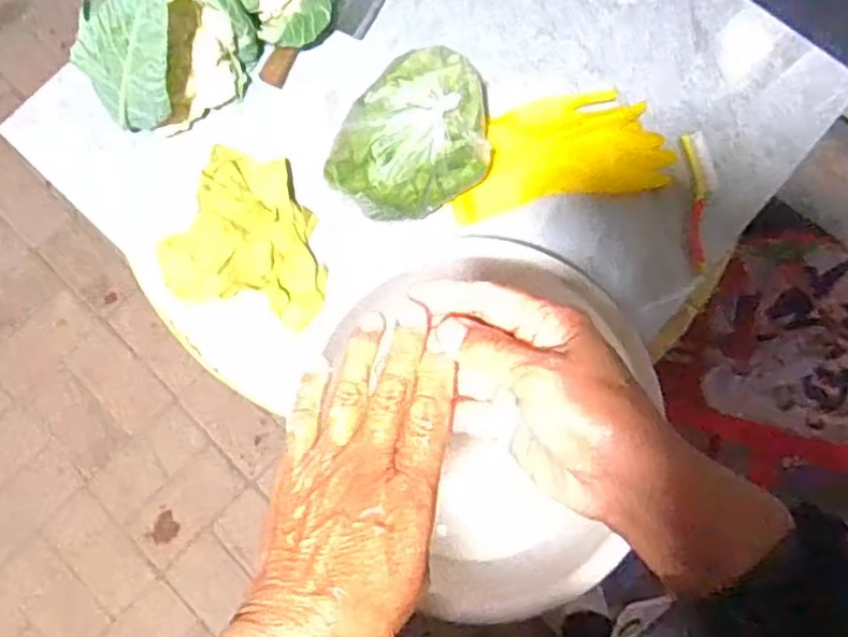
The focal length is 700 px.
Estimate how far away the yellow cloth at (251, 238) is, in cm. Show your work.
Edge pixels: (284, 158), (284, 326)
Actual size across the view ≈ 20.1 cm
Size in the image = 326 - 158 = 168 px
Depth = focal length * actual size / size in the image = 700 * 20.1 / 168 = 83.8 cm
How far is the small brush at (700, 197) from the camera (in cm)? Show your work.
Edge pixels: (691, 133), (703, 271)
Actual size across the view ≈ 16.8 cm
Size in the image = sqrt((703 - 691)^2 + (271 - 133)^2) = 139 px
Depth = focal length * actual size / size in the image = 700 * 16.8 / 139 = 84.6 cm
